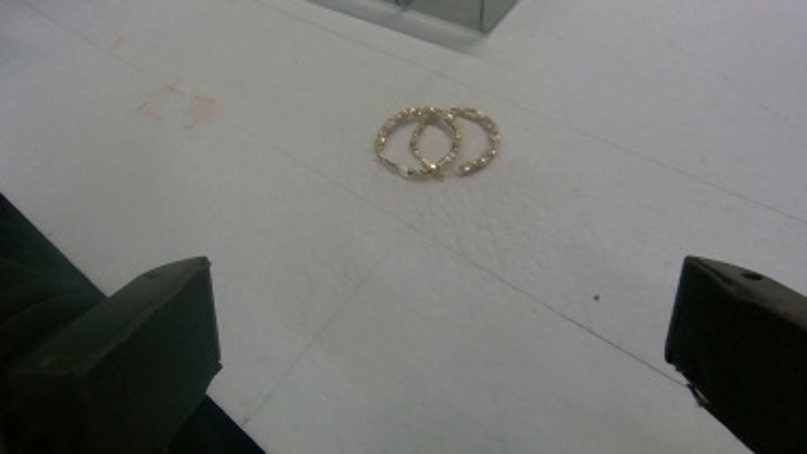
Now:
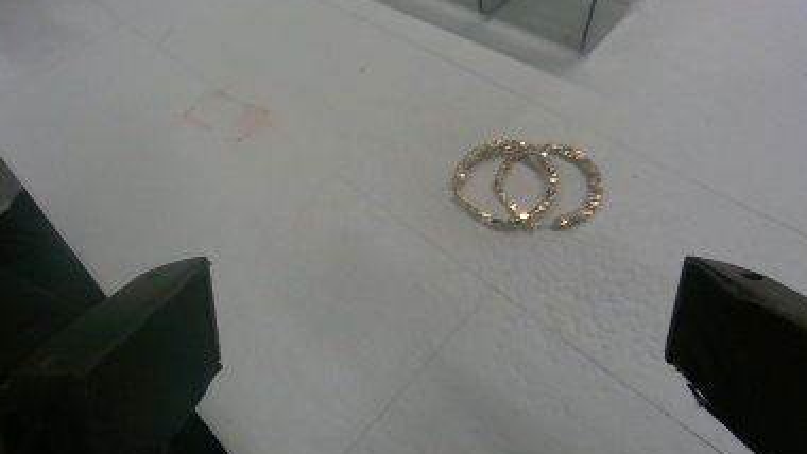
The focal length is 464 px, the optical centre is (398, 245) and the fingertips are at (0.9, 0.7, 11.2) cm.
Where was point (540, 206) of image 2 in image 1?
[447, 157]
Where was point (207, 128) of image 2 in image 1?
[159, 119]
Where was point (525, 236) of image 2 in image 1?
[436, 183]
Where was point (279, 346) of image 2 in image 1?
[230, 291]
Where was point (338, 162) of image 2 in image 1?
[277, 137]
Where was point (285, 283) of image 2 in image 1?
[234, 240]
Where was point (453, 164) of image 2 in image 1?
[375, 131]
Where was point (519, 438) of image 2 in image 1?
[433, 339]
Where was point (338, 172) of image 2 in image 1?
[277, 146]
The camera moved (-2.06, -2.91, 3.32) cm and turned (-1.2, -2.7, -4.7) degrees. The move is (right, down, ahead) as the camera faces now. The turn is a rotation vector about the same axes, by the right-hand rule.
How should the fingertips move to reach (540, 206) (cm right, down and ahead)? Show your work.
In image 1: (447, 157)
Lens distortion: small
With the camera's turn undone = (447, 157) rotated by (1.2, 2.7, 4.7) degrees = (477, 152)
Parallax in x = 477 − 540 = -63 px
Pixels from centre = 477 − 398 = 79 px
Depth = (focal length × move right − pixels from centre × move ahead) ÷ parallax = (464 × (-2.06) − 79 × 3.32) ÷ (-63) = (-955.84 − 262.28) ÷ (-63) = -1218.12 ÷ (-63) = 19.3 cm
Right of the camera = (x − centre x) × depth ÷ focal length = (540 − 398) × 19.3 ÷ 464 = 5.9 cm
Down from the camera = (y − centre y) × depth ÷ focal length = (206 − 245) × 19.3 ÷ 464 = -1.6 cm
Offset = (right, down, depth) − fingertips = (5.9, -1.6, 19.3) − (0.9, 0.7, 11.2) = (5.0, -2.3, 8.1) cm
Between the fingers? no
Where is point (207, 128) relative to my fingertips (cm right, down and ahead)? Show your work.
In image 1: (159, 119)
Lens distortion: small
With the camera's turn undone = (159, 119) rotated by (1.2, 2.7, 4.7) degrees = (196, 93)
Parallax in y = 93 − 128 = -35 px
Pixels from centre = 93 − 245 = -152 px
Depth = (focal length × move down − pixels from centre × move ahead) ÷ parallax = (464 × (-2.91) − (-152) × 3.32) ÷ (-35) = (-1350.24 − (-504.64)) ÷ (-35) = -845.6 ÷ (-35) = 24.2 cm
Right of the camera = (x − centre x) × depth ÷ focal length = (207 − 398) × 24.2 ÷ 464 = -10.0 cm
Down from the camera = (y − centre y) × depth ÷ focal length = (128 − 245) × 24.2 ÷ 464 = -6.1 cm
Offset = (right, down, depth) − fingertips = (-10.0, -6.1, 24.2) − (0.9, 0.7, 11.2) = (-10.9, -6.8, 13.0) cm
Between the fingers? no
